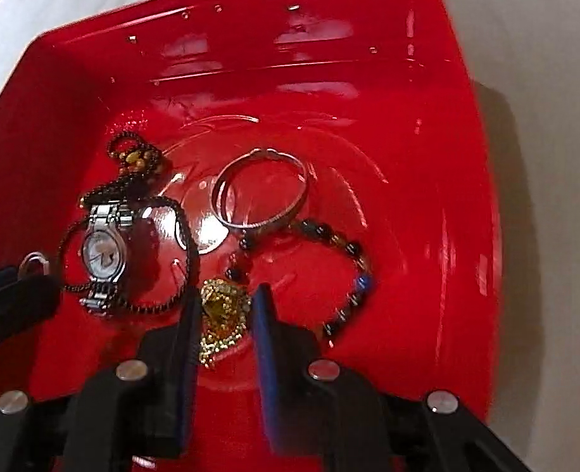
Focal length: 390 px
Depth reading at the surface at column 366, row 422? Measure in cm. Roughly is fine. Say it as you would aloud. seven centimetres
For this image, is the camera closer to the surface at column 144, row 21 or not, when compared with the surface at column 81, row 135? yes
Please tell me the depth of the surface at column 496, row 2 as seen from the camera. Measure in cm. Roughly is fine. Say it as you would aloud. twenty-one centimetres
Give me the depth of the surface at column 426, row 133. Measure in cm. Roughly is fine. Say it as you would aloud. eighteen centimetres
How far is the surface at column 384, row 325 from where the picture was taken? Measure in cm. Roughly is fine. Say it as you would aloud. sixteen centimetres
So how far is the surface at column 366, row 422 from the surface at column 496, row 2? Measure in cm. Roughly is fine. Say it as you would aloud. twenty-eight centimetres
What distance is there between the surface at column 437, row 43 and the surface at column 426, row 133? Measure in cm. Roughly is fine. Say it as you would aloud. five centimetres
